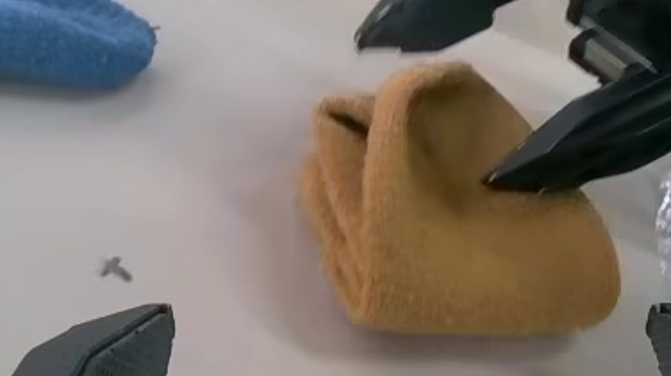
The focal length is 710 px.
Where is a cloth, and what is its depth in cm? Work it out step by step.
Location: (439, 253)
Edges: (402, 71), (497, 334)
Span in pixels = sqrt((497 - 402)^2 + (334 - 71)^2) = 280 px
Real span: about 7.5 cm
Depth = focal length * real span / span in pixels = 710 * 7.5 / 280 = 19.0 cm
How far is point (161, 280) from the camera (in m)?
0.17
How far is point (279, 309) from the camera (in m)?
0.18
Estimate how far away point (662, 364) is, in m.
0.10
